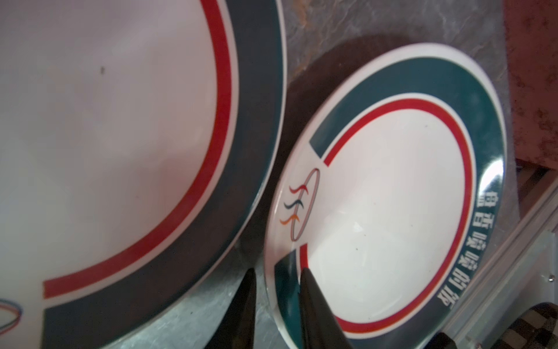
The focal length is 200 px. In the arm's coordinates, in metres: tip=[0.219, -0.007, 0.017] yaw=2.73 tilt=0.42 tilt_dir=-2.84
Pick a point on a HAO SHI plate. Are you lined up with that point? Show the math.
HAO SHI plate: at (386, 201)
Where the gripper would land: (273, 281)
Error right in the picture ≈ 0.073 m
Error up in the picture ≈ 0.028 m
Picture right, in the arm's axes = (cos(yaw), sin(yaw)) = (cos(2.73), sin(2.73)) = (-0.916, 0.400)
Picture up, in the arm's axes = (-sin(yaw), cos(yaw)) = (-0.400, -0.916)
Move = error right × picture right + error up × picture up = 0.073 × (-0.916, 0.400) + 0.028 × (-0.400, -0.916) = (-0.078, 0.004) m
New position = tip + move = (0.219, -0.007) + (-0.078, 0.004) = (0.141, -0.003) m
Distance to move = √((-0.078)² + 0.004²) = 0.078 m
Lined up (within 0.02 m)? 0.078 ≥ 0.02, so no
